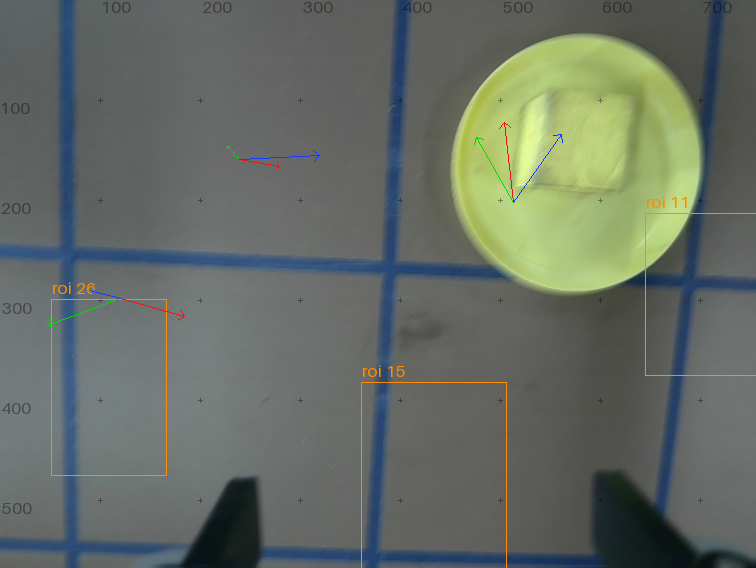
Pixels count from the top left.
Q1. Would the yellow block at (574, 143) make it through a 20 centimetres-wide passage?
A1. Yes.

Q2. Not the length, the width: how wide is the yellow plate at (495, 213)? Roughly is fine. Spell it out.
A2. Nineteen centimetres.

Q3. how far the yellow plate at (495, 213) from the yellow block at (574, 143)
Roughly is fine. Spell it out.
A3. Eight centimetres.

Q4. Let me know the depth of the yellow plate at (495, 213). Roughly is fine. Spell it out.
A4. Forty-two centimetres.

